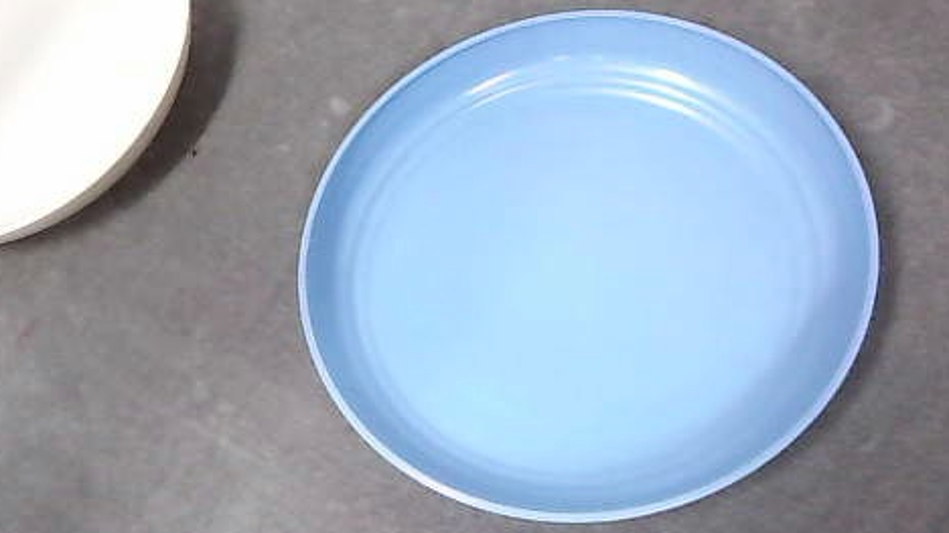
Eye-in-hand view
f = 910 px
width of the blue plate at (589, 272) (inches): 7.9
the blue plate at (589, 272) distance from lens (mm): 345
